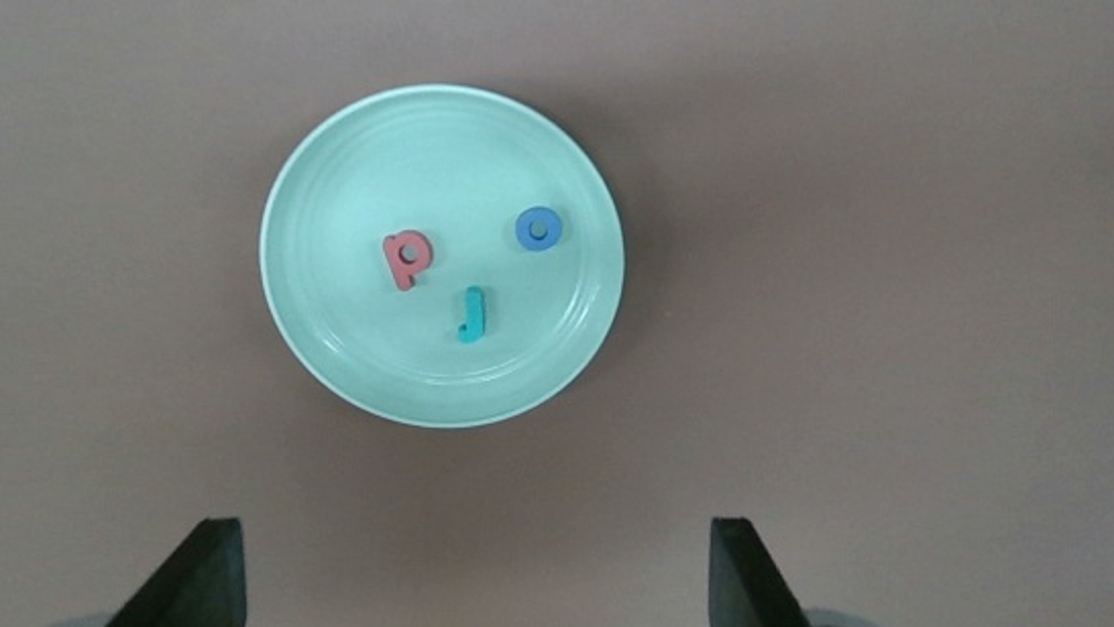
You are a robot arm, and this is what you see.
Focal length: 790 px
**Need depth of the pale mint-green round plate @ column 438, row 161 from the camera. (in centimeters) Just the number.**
43

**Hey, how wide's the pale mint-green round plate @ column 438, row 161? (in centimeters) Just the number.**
19

